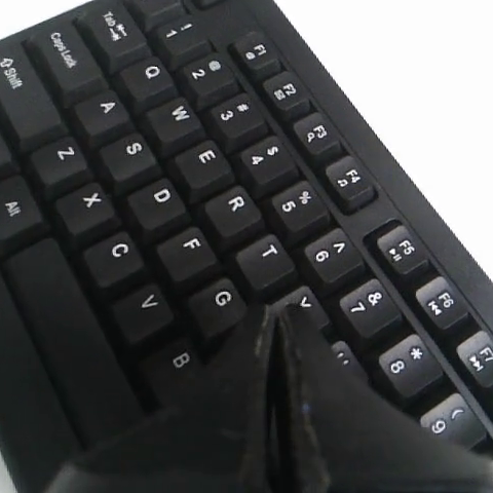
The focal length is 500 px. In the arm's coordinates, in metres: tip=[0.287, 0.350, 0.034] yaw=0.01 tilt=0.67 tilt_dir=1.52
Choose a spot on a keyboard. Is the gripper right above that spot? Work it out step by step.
Keyboard: at (158, 166)
Going straight down, the gripper lands at: (268, 370)
Gap right in the picture ≈ -0.035 m
Gap up in the picture ≈ 0.062 m
Picture right, in the arm's axes = (cos(yaw), sin(yaw)) = (cos(0.01), sin(0.01)) = (1.000, 0.010)
Picture up, in the arm's axes = (-sin(yaw), cos(yaw)) = (-0.010, 1.000)
Move = gap right · picture right + gap up · picture up = -0.035 · (1.000, 0.010) + 0.062 · (-0.010, 1.000) = (-0.036, 0.062) m
Goal = tip + move = (0.287, 0.350) + (-0.036, 0.062) = (0.251, 0.412) m
Distance to move = √((-0.036)² + 0.062²) = 0.072 m
Lined up (within 0.02 m)? 0.072 ≥ 0.02, so no
